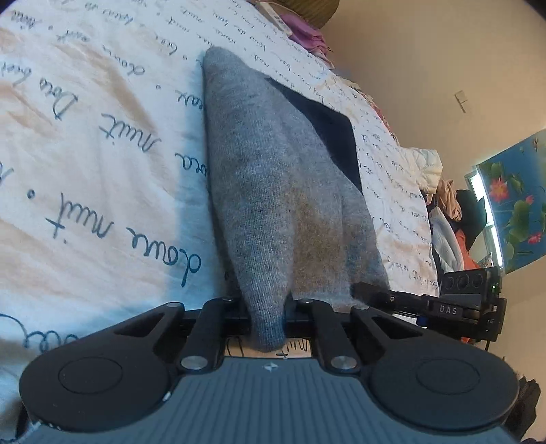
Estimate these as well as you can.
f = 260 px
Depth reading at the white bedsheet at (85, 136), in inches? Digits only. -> 4.4
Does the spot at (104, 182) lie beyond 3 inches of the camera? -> Yes
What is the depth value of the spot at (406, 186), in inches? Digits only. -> 25.3
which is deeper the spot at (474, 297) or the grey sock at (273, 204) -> spot at (474, 297)
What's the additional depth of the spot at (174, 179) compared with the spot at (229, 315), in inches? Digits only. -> 2.0
